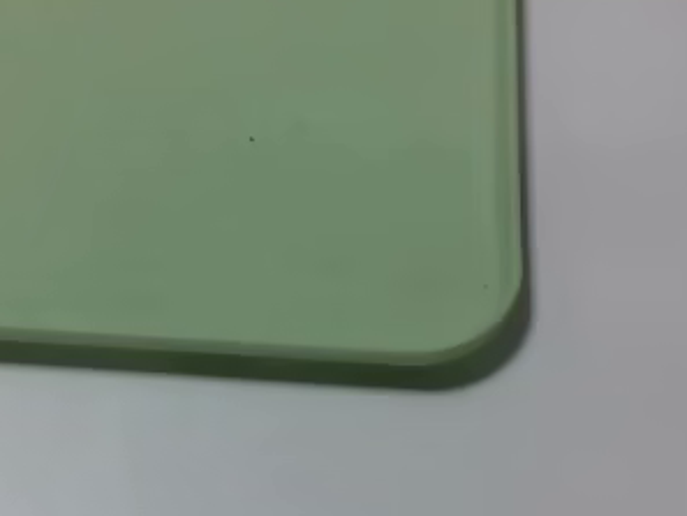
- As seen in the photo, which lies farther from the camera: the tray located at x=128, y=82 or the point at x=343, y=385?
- The tray located at x=128, y=82
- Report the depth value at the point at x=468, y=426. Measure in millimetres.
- Around 412 mm
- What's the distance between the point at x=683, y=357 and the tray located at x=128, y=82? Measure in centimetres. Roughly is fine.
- Around 20 cm
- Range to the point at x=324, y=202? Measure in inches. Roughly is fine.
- Around 18 in
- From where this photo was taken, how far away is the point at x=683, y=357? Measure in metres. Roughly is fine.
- Around 0.43 m
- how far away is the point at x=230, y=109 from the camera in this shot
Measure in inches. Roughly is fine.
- Around 19 in
